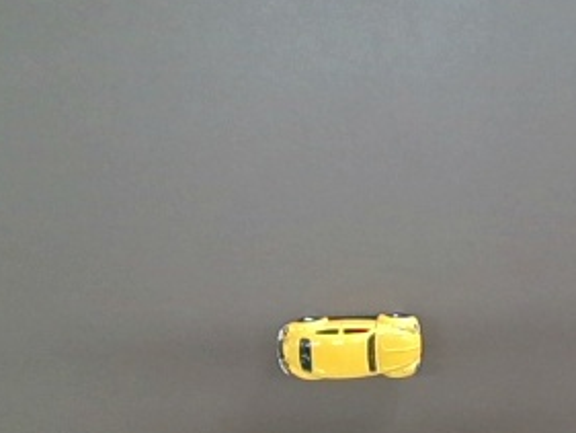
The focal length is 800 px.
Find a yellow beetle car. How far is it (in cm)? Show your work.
Location: (316, 345)
Opposite edges: (277, 349), (420, 345)
Span in pixels = sqrt((420 - 277)**2 + (349 - 345)**2) = 143 px
Physical span ~ 10.9 cm
Depth = focal length * physical span / span in pixels = 800 * 10.9 / 143 = 61.0 cm
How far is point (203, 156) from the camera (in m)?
0.596
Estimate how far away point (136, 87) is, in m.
0.585
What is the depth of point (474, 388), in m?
0.634
